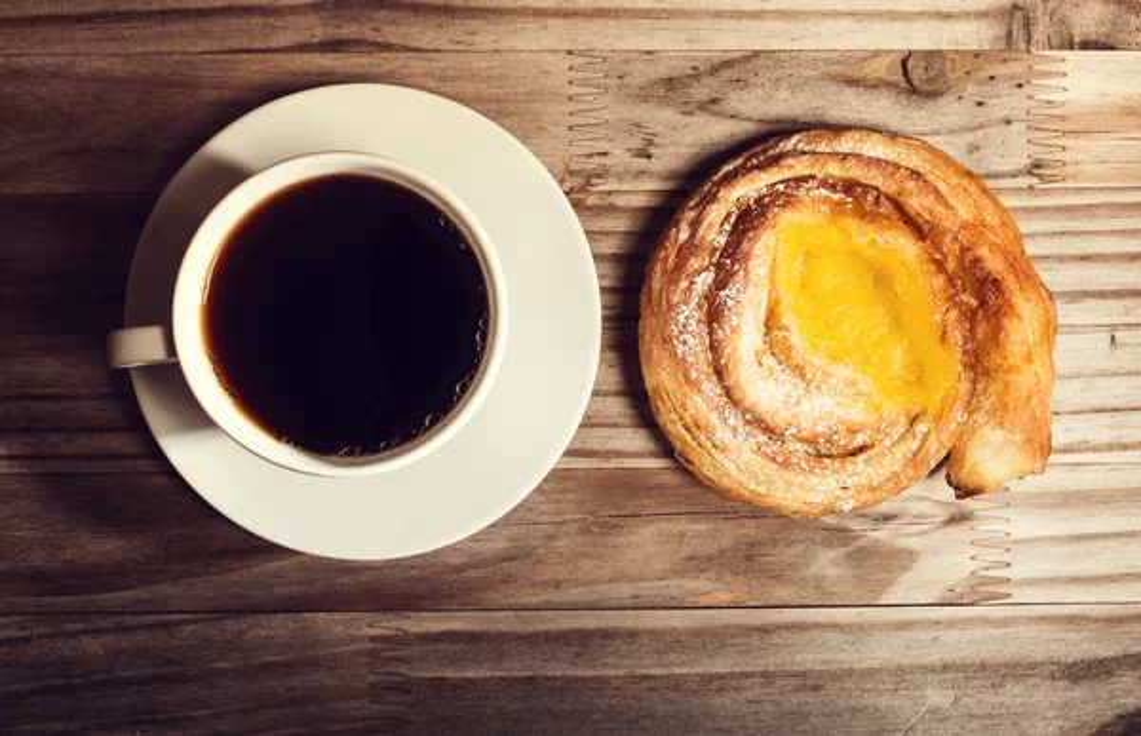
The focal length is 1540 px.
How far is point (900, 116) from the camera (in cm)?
51.8
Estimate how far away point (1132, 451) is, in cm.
52.1
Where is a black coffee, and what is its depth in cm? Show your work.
Pixel: (345, 316)
Edges: (204, 320), (485, 309)
Apparent size = sqrt((485 - 204)^2 + (320 - 309)^2) = 281 px
Real size ≈ 8.2 cm
Depth = focal length * real size / apparent size = 1540 * 8.2 / 281 = 44.9 cm
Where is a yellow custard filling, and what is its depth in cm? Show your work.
Pixel: (864, 305)
Edges: (786, 215), (944, 400)
Apparent size = sqrt((944 - 786)^2 + (400 - 215)^2) = 243 px
Real size ≈ 7.7 cm
Depth = focal length * real size / apparent size = 1540 * 7.7 / 243 = 48.8 cm
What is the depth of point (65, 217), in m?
0.510
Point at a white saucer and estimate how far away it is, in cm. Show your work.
Pixel: (523, 373)
Edges: (371, 556), (413, 92)
Apparent size = sqrt((413 - 371)^2 + (556 - 92)^2) = 466 px
Real size ≈ 14.3 cm
Depth = focal length * real size / apparent size = 1540 * 14.3 / 466 = 47.3 cm
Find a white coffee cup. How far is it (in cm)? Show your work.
Pixel: (194, 293)
Edges: (107, 347), (502, 282)
Apparent size = sqrt((502 - 107)^2 + (347 - 282)^2) = 400 px
Real size ≈ 11.3 cm
Depth = focal length * real size / apparent size = 1540 * 11.3 / 400 = 43.5 cm
